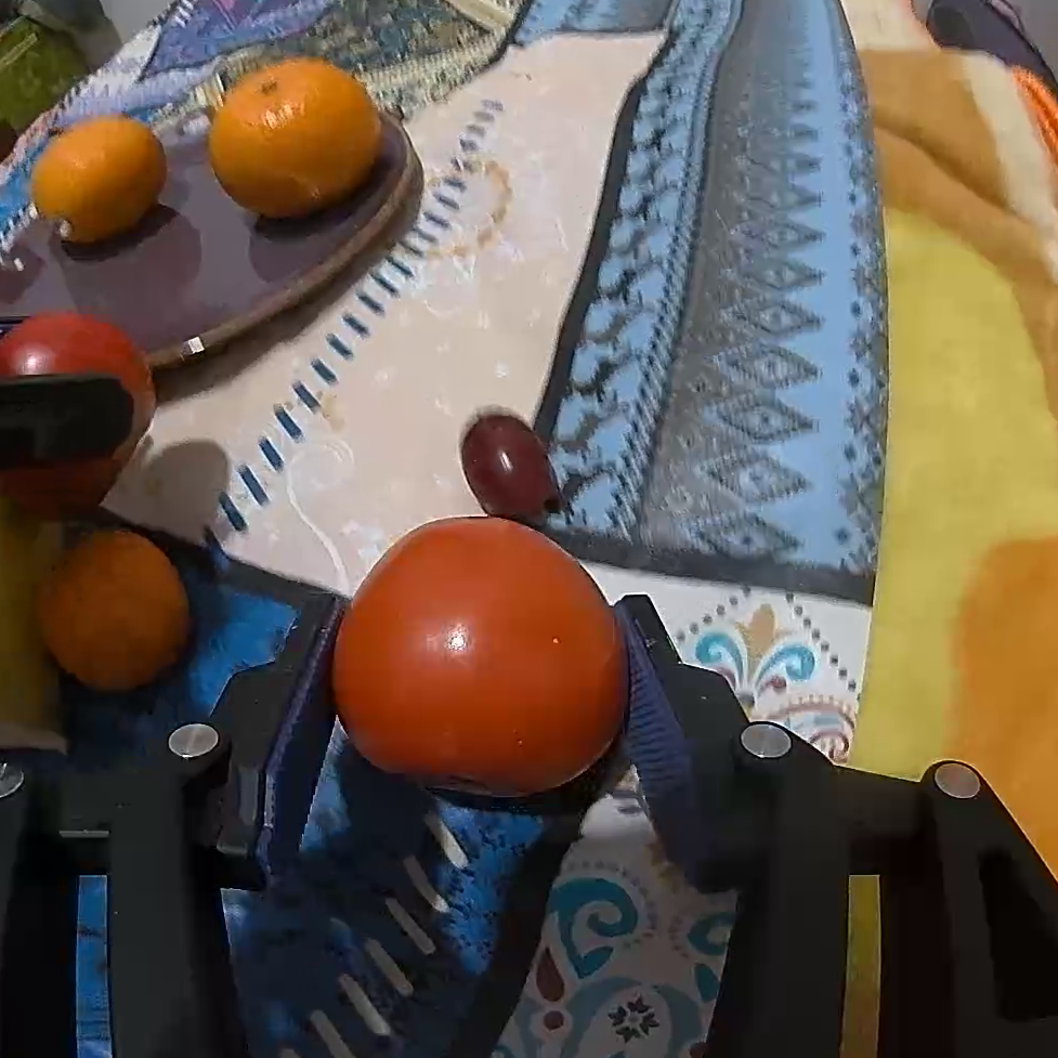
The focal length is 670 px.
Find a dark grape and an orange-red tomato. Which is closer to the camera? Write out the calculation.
Dark grape: pixel (509, 465), depth ≈ 14.8 cm
Orange-red tomato: pixel (478, 653), depth ≈ 8.7 cm
Depths: 8.7 < 14.8
Closer: orange-red tomato
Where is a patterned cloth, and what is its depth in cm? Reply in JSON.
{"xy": [718, 252], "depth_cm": 16.8}
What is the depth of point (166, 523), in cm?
16.8
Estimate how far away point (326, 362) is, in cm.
19.3
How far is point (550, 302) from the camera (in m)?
0.186
